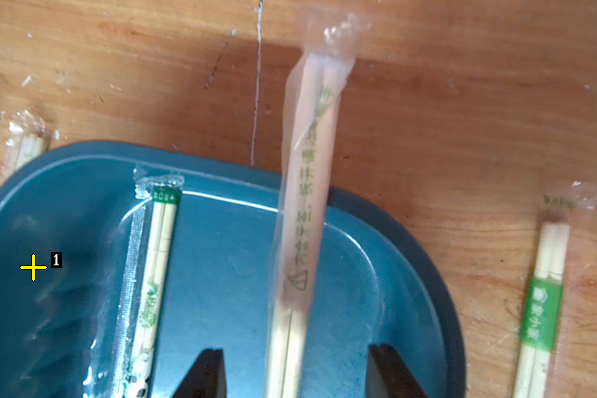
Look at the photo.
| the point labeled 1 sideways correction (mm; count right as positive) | -108 |
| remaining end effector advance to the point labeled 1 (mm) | 53 |
